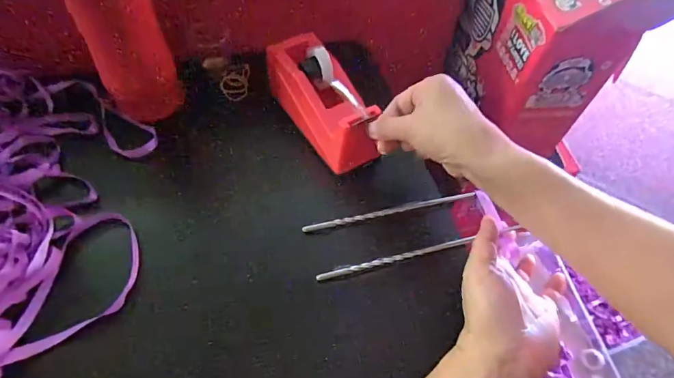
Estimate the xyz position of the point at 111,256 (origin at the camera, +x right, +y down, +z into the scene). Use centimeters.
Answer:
(-22.0, 6.7, 40.2)

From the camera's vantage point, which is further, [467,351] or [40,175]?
[40,175]

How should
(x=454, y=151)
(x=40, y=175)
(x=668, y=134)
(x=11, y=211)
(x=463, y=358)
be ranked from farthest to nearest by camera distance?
(x=668, y=134)
(x=40, y=175)
(x=11, y=211)
(x=454, y=151)
(x=463, y=358)

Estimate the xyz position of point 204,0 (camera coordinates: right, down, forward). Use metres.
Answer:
(-0.159, -0.227, 0.494)

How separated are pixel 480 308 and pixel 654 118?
1.861 m

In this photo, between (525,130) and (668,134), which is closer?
(525,130)

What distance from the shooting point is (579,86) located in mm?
478

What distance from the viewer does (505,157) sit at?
0.305 metres

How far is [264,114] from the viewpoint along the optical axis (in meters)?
0.530

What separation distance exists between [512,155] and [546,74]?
0.713 ft

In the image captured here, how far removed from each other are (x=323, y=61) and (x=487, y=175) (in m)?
0.205

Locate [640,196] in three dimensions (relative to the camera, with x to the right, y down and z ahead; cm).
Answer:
(115.2, 2.7, 156.1)

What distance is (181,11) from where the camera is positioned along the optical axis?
1.578 feet

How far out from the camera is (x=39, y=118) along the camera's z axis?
46.3 cm

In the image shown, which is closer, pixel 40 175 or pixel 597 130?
pixel 40 175

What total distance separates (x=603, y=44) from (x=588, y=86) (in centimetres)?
6.2

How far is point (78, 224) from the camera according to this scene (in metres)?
0.376

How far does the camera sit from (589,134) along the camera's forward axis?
173.9cm

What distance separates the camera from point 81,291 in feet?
1.230

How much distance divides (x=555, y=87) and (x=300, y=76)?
0.973 feet

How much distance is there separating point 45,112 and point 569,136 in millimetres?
1846

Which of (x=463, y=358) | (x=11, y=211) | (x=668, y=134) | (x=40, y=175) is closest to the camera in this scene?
(x=463, y=358)

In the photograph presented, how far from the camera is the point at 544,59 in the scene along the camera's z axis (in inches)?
17.59
